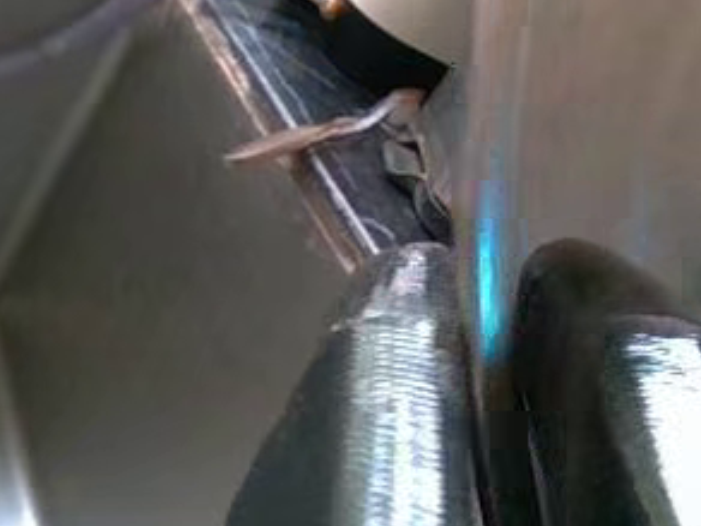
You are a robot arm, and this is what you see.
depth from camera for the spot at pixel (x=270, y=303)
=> Approximately 35.9 centimeters.
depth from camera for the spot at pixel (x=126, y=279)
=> Approximately 43.9 centimeters.
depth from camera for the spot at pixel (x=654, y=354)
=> Approximately 6.8 centimeters.
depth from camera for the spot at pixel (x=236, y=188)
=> Approximately 38.6 centimeters.
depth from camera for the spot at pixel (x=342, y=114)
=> Approximately 41.5 centimeters.
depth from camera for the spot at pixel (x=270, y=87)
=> Approximately 39.5 centimeters.
